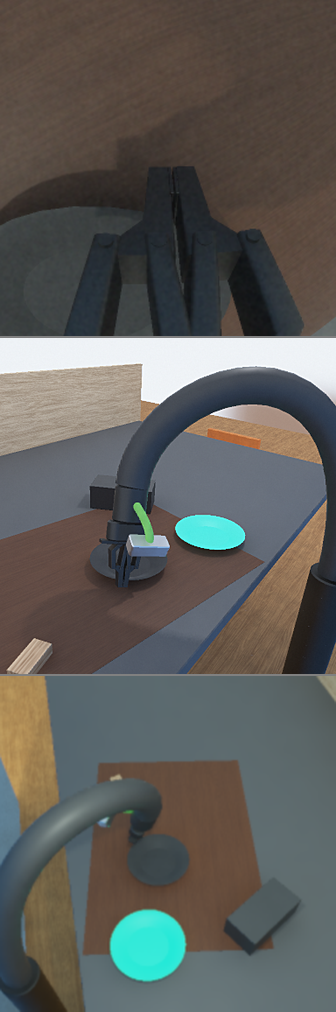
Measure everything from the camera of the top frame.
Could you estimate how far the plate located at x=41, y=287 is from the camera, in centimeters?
13.1 centimeters
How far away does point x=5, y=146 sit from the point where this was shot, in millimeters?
105 millimeters
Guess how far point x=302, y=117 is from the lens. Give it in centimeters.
14.1 centimeters
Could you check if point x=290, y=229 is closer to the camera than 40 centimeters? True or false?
True
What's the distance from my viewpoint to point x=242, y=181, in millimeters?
144 millimeters
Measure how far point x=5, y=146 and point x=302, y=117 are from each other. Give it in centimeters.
16.0 centimeters
